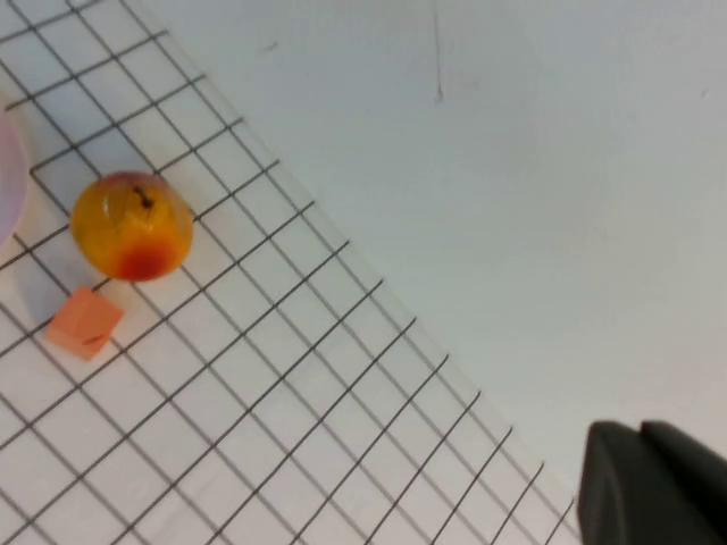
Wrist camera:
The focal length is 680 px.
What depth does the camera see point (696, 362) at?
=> roughly 481 millimetres
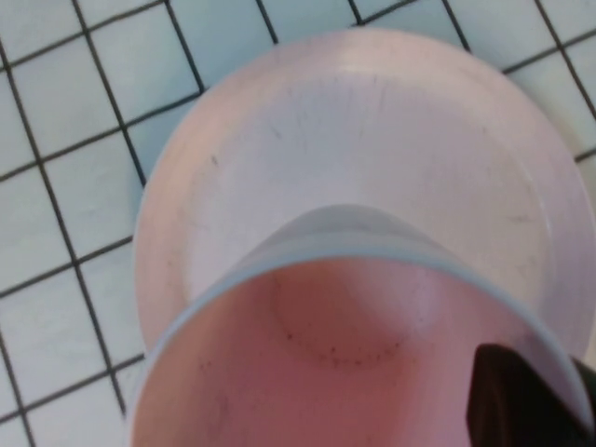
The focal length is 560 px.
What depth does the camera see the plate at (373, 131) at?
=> roughly 253 millimetres
